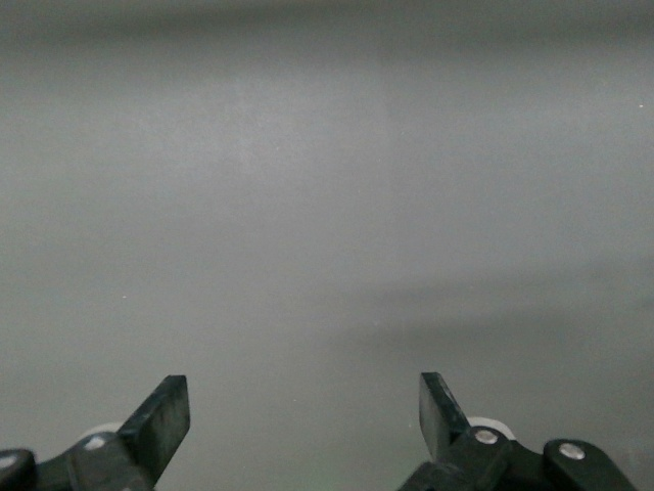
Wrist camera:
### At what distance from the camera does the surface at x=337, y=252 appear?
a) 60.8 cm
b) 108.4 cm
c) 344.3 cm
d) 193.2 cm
a) 60.8 cm

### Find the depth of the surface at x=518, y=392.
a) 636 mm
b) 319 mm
a) 636 mm

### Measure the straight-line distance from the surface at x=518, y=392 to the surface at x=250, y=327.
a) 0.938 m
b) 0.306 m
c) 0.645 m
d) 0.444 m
d) 0.444 m

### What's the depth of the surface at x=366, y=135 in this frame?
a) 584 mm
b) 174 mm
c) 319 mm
a) 584 mm

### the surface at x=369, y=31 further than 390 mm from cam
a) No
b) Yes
b) Yes

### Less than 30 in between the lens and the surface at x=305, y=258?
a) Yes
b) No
a) Yes

